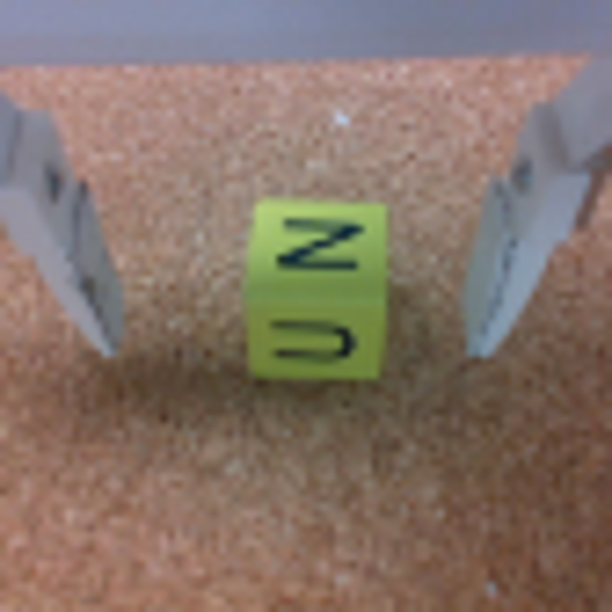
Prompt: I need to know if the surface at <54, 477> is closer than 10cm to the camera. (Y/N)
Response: N

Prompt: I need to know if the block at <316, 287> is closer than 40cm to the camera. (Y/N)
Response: Y

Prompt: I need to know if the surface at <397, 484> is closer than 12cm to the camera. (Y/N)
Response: N

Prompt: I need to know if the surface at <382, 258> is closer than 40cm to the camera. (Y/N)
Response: Y

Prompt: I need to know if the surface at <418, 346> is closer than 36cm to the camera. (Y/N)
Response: Y

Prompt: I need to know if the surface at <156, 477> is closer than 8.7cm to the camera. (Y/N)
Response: N

